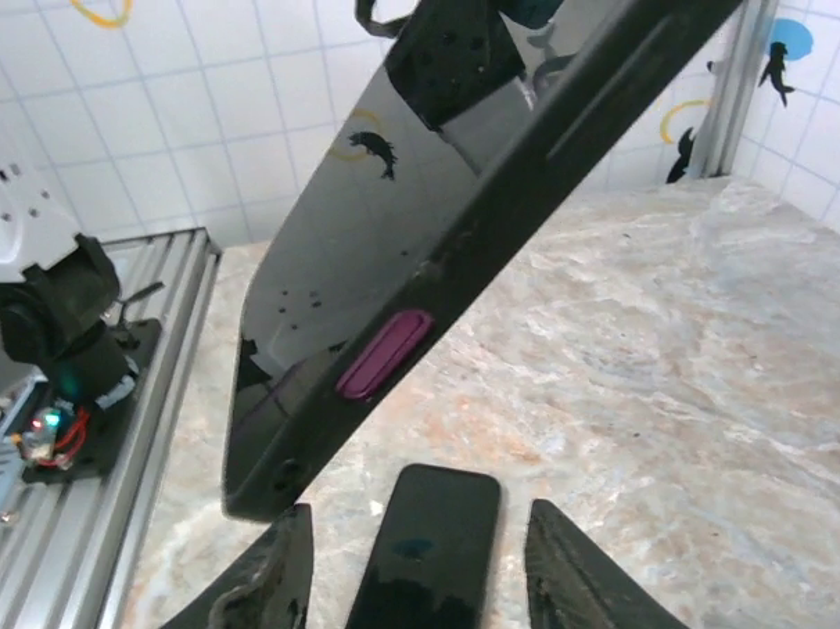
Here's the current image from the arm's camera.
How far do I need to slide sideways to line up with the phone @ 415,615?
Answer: left 0.1 cm
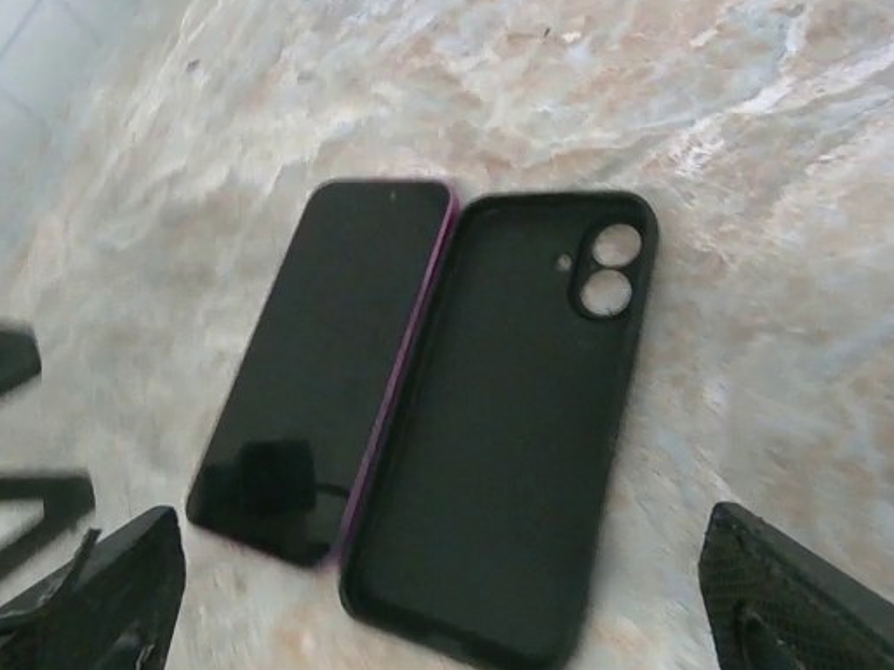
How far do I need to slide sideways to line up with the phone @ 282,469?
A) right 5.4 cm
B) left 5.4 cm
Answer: B) left 5.4 cm
